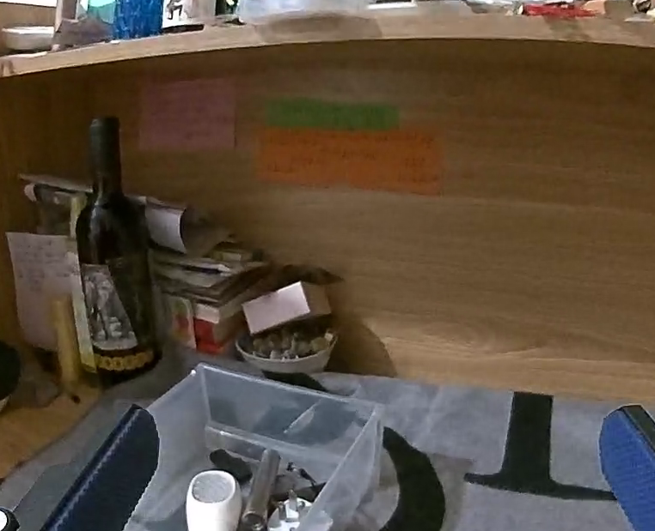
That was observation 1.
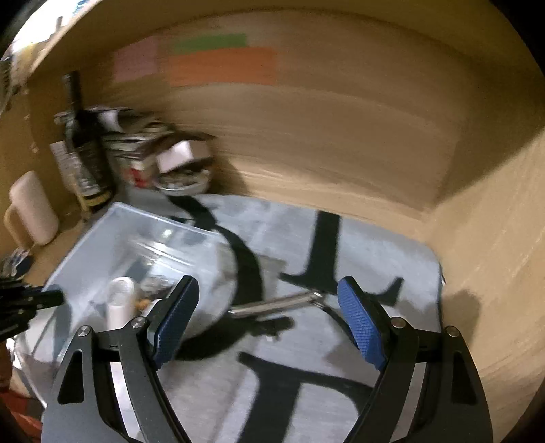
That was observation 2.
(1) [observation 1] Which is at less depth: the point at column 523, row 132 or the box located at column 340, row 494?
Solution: The box located at column 340, row 494.
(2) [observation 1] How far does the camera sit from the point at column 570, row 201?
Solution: 48.1 cm.
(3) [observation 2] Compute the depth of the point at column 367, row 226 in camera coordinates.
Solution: 31.8 cm.
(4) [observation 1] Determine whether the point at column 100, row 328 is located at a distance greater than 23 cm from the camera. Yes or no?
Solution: Yes.
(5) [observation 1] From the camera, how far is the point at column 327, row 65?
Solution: 53.5 cm.
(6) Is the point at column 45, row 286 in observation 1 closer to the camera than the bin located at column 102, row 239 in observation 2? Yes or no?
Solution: No.
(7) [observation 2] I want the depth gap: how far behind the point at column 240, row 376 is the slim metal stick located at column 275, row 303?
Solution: 5.2 cm.
